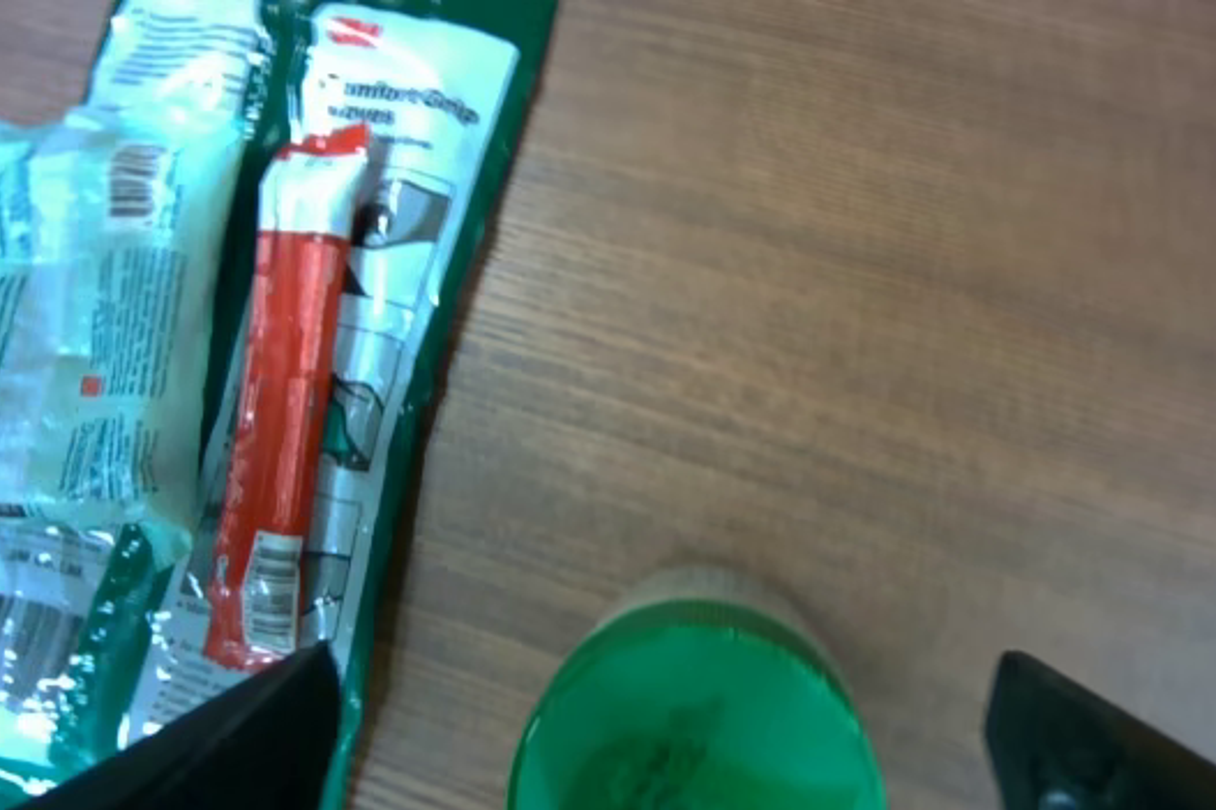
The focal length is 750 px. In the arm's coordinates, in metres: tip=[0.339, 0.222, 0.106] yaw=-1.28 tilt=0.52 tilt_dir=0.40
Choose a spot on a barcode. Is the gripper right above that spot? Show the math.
Barcode: pixel (5, 665)
Going straight down, the gripper lands at: (674, 635)
Error right in the image: about -0.198 m
Error up in the image: about -0.028 m
Image right, in the arm's axes = (cos(yaw), sin(yaw)) = (cos(-1.28), sin(-1.28)) = (0.287, -0.958)
Image up, in the arm's axes = (-sin(yaw), cos(yaw)) = (0.958, 0.287)
Move = error right * image right + error up * image up = -0.198 * (0.287, -0.958) + (-0.028) * (0.958, 0.287) = (-0.084, 0.182) m
Goal = tip + move = (0.339, 0.222) + (-0.084, 0.182) = (0.255, 0.404) m
Distance to move = sqrt((-0.084)^2 + 0.182^2) = 0.200 m
Lined up (within 0.02 m)? 0.200 >= 0.02, so no
